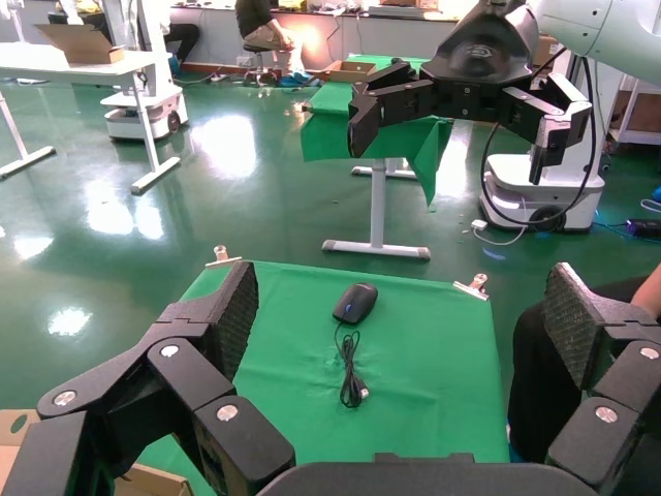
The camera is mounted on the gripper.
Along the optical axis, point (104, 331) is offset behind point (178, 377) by 1.80 m.
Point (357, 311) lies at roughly 0.77 m from the camera.
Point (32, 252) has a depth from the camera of 2.37 m.
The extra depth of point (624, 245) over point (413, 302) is 1.37 m.
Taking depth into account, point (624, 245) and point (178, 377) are 2.60 m apart.
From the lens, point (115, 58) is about 2.77 m away.
